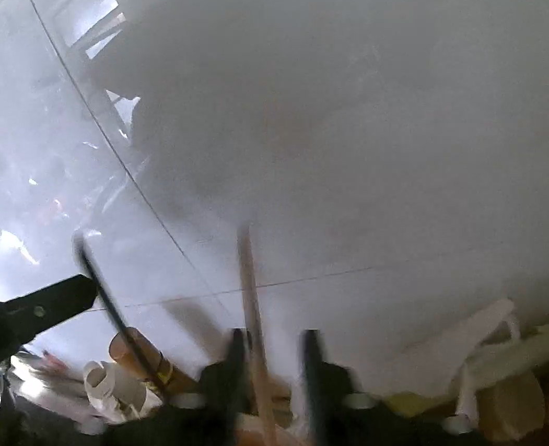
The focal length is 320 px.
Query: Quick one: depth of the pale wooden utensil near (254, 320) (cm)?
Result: 23.3
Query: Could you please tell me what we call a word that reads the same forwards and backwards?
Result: A palindrome.
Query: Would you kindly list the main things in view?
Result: There is a shiny grey tiled surface, a pale brown stick, a thin dark stick, a brown cylindrical object, a whitish object, blurry dark shapes and a black part at the left edge.
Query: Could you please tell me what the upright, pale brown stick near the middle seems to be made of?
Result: It seems to be made of wood.
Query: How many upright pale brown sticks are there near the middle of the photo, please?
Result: Just one.
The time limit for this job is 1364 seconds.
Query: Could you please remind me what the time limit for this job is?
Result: 1364 seconds.
